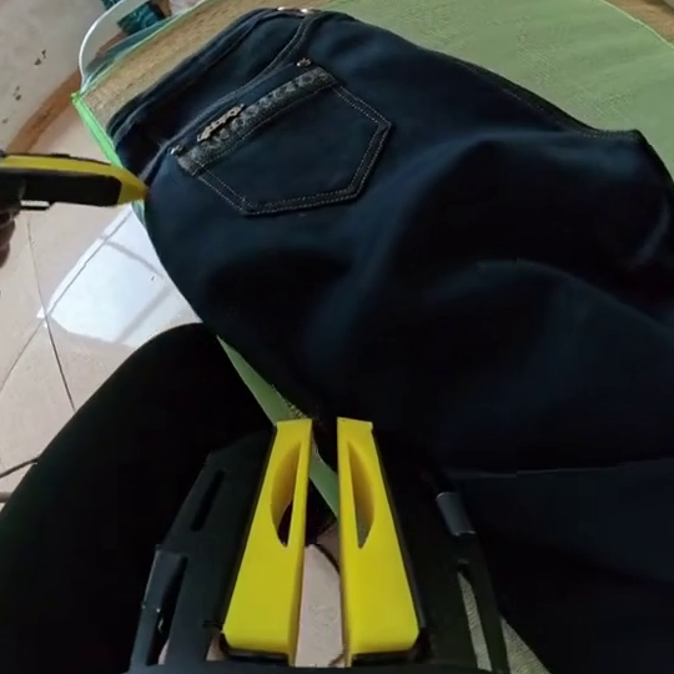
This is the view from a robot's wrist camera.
1. Distance from camera to the spot at x=383, y=628: does it exceed 1.5 inches? Reply YES or NO.
YES
2. What's the depth to the spot at x=365, y=151? Roughly is fine.
9 inches
3. Checking: how far is the spot at x=481, y=288 from the spot at x=383, y=628? Roughly is fine.
7 inches
4. How far away from the viewer does the spot at x=388, y=400 sit? Roughly is fine.
7 inches
5. How far is the spot at x=365, y=151 located from the spot at x=81, y=262? Roughly is fine.
55 inches
6. Is the spot at x=391, y=602 or is the spot at x=81, y=262 the farther one from the camera?
The spot at x=81, y=262
7. how far away is the spot at x=390, y=140 from the camera in this shot
Roughly is fine.
9 inches
